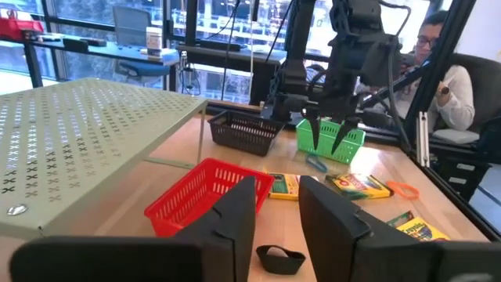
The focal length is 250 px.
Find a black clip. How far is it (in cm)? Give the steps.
Pixel: (280, 259)
Edges: (257, 254), (300, 267)
Size in pixels = sqrt((300 - 257)^2 + (267 - 254)^2) = 45 px
Real size: about 5.1 cm
Distance from the camera = focal length * real size / size in pixels = 250 * 5.1 / 45 = 28.3 cm
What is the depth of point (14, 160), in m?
0.192
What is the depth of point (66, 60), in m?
2.823
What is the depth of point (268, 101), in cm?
85.3
